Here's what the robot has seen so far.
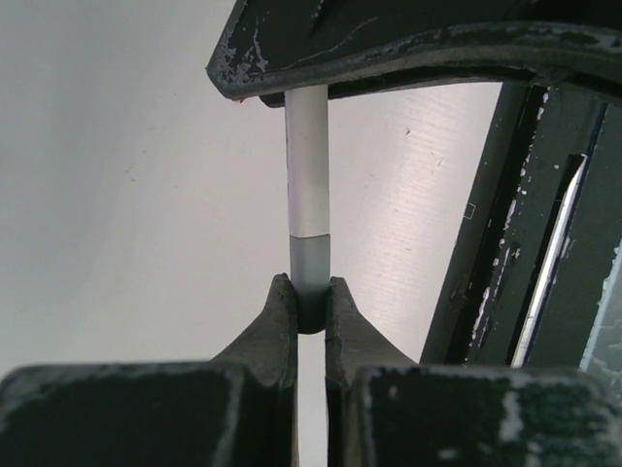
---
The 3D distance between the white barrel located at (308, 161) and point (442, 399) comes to 9 cm.
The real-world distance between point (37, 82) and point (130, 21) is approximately 8 cm.
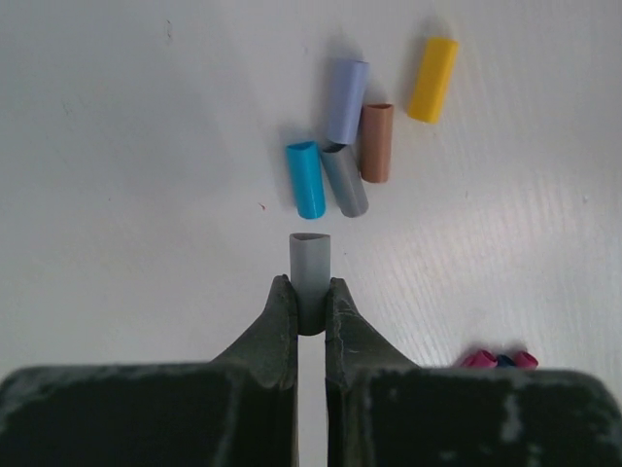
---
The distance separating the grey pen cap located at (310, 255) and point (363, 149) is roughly 7 cm.
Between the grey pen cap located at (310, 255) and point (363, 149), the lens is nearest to the grey pen cap located at (310, 255).
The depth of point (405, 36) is 16 cm.
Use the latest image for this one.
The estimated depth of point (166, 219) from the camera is 18 cm.
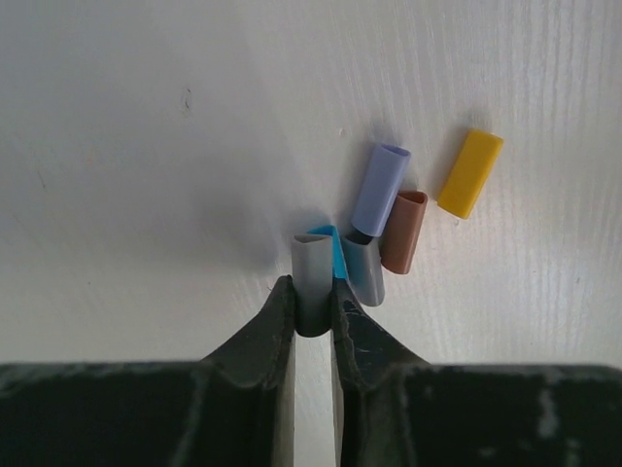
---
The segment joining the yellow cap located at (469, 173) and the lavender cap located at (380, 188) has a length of 3 cm.
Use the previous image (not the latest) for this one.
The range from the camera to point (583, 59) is 17 cm.
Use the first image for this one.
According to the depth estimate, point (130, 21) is 29 cm from the camera.
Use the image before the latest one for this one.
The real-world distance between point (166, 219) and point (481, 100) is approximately 14 cm.
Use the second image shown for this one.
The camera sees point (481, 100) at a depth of 17 cm.
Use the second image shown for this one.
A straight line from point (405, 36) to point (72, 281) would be 17 cm long.
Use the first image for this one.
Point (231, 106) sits 31 cm from the camera.
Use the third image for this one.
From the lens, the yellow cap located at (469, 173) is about 15 cm away.
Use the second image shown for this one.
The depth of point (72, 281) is 18 cm.
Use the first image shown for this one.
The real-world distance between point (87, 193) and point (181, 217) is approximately 7 cm.
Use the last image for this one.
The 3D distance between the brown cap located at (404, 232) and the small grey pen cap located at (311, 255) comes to 5 cm.
